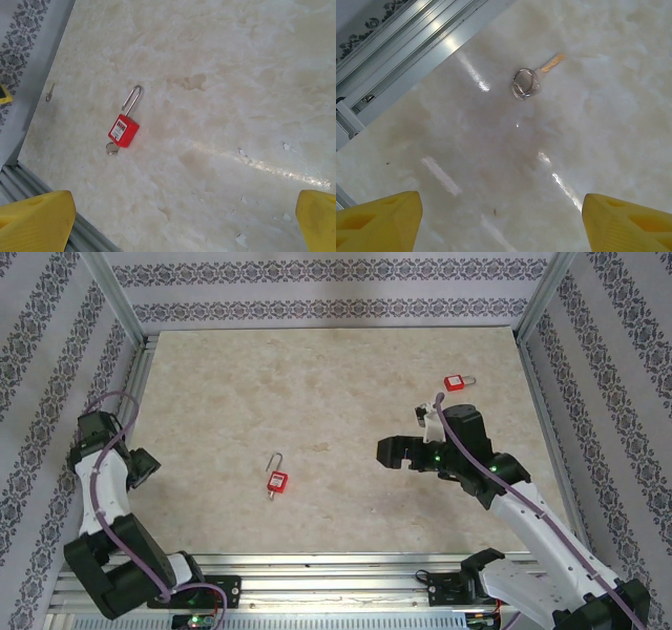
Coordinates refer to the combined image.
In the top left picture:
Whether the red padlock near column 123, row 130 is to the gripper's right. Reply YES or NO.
NO

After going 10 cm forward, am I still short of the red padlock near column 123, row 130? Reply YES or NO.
YES

